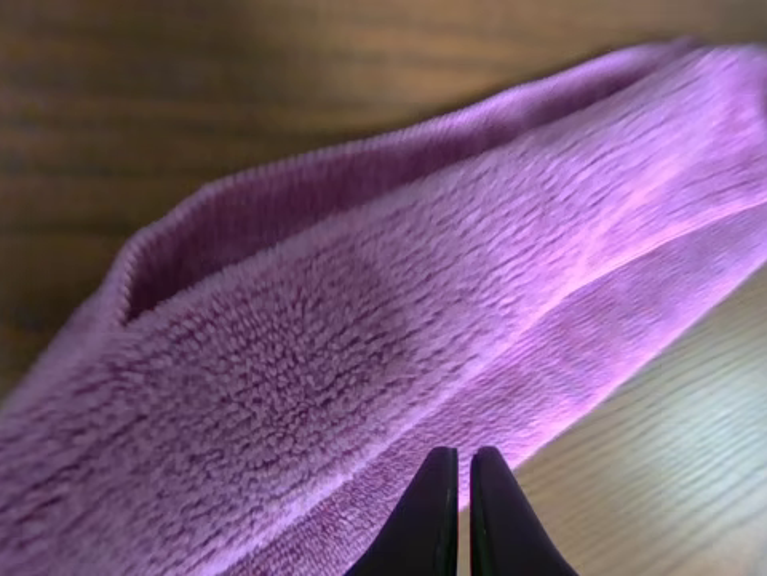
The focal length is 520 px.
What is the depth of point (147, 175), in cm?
13.3
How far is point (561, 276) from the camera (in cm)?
16.4
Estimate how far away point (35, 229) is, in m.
0.120
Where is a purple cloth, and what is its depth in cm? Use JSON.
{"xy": [401, 295], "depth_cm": 12.8}
